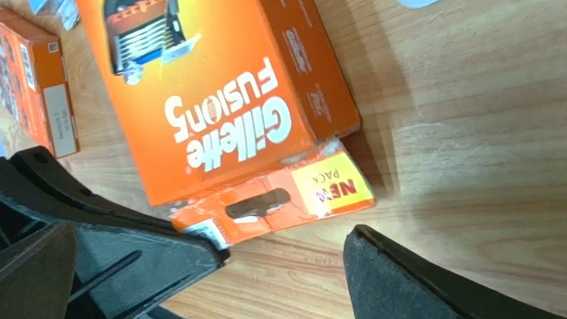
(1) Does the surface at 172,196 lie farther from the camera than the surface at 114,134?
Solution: No.
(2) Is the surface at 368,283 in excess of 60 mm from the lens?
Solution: Yes.
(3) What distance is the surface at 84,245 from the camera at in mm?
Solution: 216 mm or so.
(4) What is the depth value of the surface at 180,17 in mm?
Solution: It's 161 mm away.
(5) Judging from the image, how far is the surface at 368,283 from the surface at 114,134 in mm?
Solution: About 248 mm apart.
